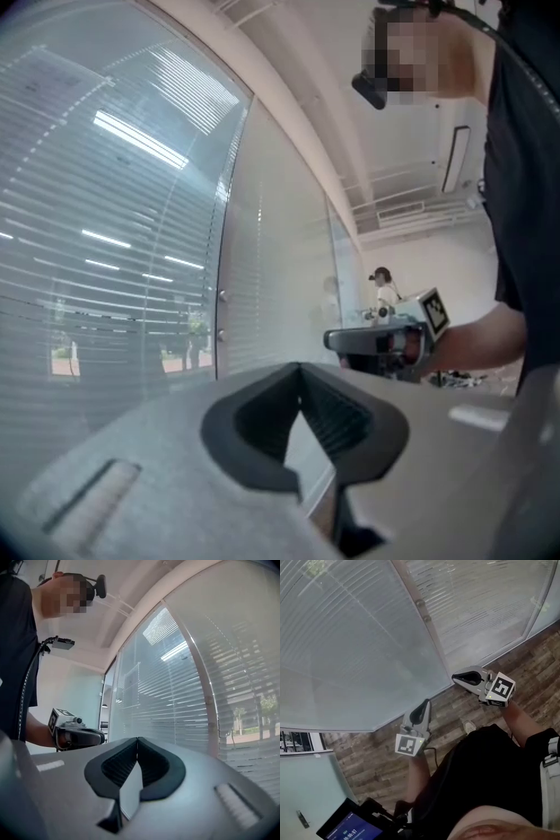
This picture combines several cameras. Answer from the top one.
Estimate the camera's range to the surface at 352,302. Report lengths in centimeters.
171.1 centimeters or so.
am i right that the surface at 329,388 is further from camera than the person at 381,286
no
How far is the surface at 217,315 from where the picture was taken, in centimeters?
Estimated at 40.3 centimeters.
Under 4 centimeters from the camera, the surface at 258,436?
no
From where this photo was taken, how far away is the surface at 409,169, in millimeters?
The camera is 2227 millimeters from the surface at 409,169.
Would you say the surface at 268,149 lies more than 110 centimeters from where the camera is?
no
